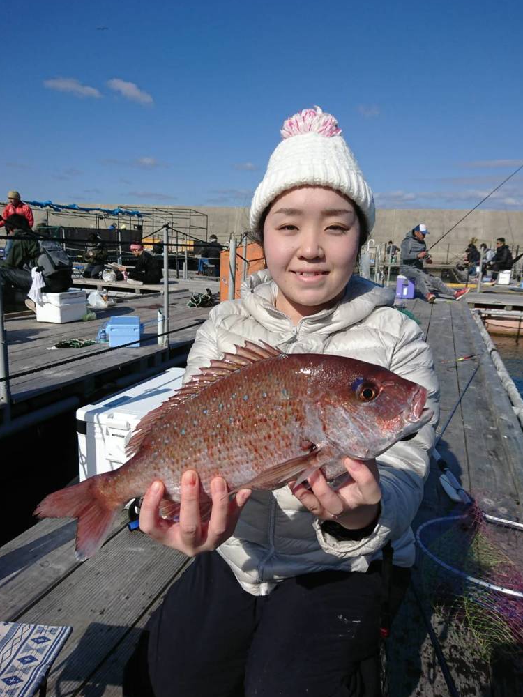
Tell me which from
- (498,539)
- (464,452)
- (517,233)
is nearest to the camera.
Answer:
(498,539)

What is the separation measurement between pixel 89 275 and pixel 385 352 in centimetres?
1547

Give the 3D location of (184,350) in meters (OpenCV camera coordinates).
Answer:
(-1.37, 0.03, 8.13)

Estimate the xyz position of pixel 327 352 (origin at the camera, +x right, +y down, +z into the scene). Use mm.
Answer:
(301, 18, 2085)

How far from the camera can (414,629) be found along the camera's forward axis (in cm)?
218

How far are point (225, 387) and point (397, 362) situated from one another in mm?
835

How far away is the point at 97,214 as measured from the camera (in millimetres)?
29381

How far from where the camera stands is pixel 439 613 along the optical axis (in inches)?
90.0

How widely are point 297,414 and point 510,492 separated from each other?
2.83 m

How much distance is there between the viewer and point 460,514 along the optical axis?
125 inches

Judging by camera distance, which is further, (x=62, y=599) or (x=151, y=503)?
(x=62, y=599)

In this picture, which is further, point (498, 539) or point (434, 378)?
point (498, 539)

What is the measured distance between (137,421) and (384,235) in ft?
112

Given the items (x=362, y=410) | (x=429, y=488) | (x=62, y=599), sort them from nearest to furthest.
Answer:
(x=362, y=410)
(x=62, y=599)
(x=429, y=488)

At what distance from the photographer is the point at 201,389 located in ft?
5.77

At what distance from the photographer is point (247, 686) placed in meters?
1.67

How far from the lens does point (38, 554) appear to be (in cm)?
273

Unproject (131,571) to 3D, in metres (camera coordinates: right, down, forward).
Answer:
(-0.75, 1.28, 2.62)

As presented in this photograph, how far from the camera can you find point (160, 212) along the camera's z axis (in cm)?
3598

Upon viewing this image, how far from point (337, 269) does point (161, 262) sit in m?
14.9

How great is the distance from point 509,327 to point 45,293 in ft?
45.9

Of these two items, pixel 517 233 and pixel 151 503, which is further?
pixel 517 233

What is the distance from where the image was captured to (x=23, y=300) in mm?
9789
